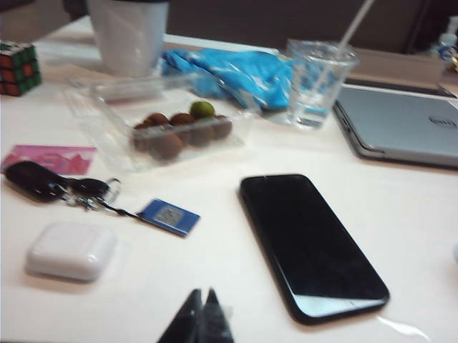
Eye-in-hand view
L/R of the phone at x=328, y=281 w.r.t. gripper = right
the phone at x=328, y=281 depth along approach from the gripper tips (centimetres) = 11.5
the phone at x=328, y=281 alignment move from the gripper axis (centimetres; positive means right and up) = [8.0, -11.6]
